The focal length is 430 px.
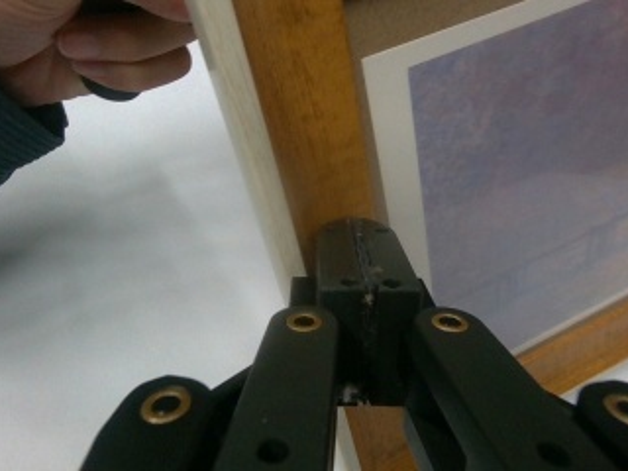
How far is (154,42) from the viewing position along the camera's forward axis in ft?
0.501

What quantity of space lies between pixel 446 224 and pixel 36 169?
0.310 m

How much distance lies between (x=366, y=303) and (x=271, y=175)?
0.115 ft

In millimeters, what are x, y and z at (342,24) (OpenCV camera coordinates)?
(6, -42, 85)

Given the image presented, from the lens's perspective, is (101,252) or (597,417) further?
(101,252)

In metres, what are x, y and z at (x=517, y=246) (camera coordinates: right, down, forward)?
(0.077, 0.004, 0.162)

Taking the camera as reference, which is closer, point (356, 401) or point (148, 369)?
point (356, 401)

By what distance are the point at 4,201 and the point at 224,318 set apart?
196 mm

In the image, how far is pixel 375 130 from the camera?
10.2 cm

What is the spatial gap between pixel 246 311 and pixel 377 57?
0.166 metres

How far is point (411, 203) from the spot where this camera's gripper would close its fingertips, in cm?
2.9

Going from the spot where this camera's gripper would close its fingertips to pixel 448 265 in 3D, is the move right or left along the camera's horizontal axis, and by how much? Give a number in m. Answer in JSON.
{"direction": "right", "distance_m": 0.040}

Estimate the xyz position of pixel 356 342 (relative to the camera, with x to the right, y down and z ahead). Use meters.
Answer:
(0.008, 0.020, 0.080)

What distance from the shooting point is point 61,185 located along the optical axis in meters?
0.303

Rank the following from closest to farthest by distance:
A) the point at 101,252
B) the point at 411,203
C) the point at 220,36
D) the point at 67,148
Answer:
the point at 220,36, the point at 411,203, the point at 101,252, the point at 67,148

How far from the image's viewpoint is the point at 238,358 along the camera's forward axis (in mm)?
213

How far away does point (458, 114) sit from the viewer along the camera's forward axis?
4.34 inches

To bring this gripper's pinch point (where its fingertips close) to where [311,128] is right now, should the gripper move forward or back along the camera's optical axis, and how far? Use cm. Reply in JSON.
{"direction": "back", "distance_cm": 2.1}

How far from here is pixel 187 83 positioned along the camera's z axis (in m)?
0.376

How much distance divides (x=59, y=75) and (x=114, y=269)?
0.118 meters

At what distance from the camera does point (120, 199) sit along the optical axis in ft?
0.949

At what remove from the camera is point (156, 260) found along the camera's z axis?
0.255 meters

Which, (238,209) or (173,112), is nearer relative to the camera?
(238,209)

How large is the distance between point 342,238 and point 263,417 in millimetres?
50

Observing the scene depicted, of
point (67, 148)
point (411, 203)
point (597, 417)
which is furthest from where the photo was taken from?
point (67, 148)

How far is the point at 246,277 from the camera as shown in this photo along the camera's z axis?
0.243 metres

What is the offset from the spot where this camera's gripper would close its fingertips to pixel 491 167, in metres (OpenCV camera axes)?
(0.046, -0.027, 0.017)
